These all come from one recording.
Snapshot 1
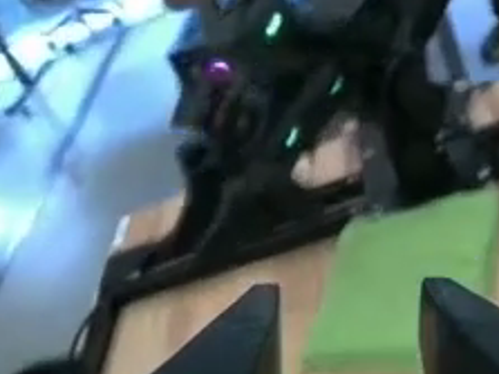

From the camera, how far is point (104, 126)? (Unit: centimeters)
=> About 374.0 cm from the camera.
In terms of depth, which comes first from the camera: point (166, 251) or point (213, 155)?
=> That would be point (213, 155).
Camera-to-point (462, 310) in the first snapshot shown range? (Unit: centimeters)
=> Close to 9.2 cm.
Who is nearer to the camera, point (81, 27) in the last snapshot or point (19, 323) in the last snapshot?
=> Point (19, 323) in the last snapshot is the nearer one.
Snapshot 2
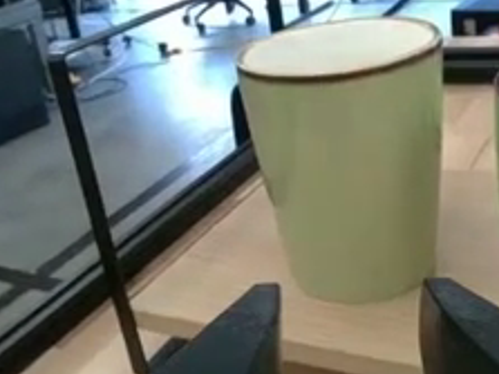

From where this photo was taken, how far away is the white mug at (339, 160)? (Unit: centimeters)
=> I'd estimate 30.9 cm.
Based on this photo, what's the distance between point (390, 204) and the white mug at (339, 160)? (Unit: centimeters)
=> 3.4 cm
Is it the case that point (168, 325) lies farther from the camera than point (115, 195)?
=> Nope
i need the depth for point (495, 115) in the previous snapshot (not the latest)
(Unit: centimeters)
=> I'd say 81.5 cm.
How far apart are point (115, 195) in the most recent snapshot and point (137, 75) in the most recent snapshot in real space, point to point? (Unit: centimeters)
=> Looks like 170.0 cm.
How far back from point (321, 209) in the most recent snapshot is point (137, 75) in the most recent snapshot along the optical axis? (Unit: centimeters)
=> Point (137, 75) in the most recent snapshot is farther by 395.2 cm.
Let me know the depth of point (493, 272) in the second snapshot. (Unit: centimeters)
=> 35.1 cm, roughly.
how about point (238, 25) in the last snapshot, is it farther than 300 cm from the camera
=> Yep
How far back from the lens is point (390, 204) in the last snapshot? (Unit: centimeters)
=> Approximately 32.2 cm.
